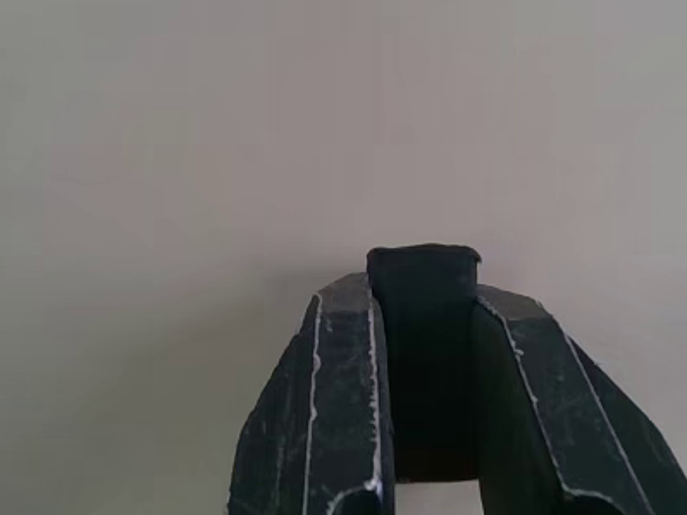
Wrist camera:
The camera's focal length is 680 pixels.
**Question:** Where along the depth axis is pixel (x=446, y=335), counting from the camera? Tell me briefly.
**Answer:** Somewhere near 87 mm.

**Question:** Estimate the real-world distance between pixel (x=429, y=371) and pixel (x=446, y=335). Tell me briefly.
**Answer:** I'd say 5 mm.

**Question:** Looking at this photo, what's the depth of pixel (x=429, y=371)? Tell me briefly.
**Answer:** Approximately 87 mm.

